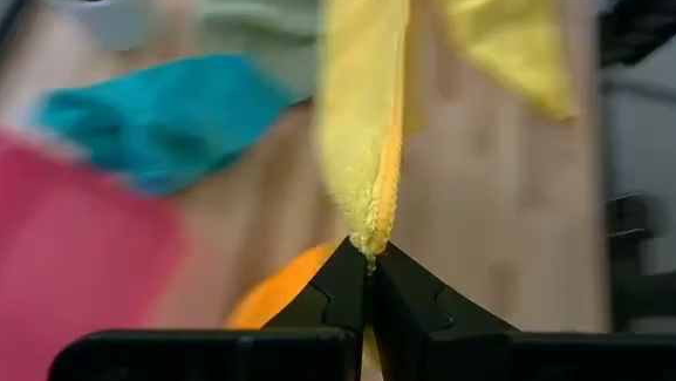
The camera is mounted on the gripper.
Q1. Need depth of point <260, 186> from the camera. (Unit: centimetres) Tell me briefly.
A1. Somewhere near 42.6 cm.

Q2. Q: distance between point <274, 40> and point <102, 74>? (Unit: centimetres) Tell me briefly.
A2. roughly 20.9 cm

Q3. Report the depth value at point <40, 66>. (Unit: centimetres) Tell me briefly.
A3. The depth is 43.9 cm.

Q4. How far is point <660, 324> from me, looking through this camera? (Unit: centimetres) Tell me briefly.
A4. Maybe 41.8 cm.

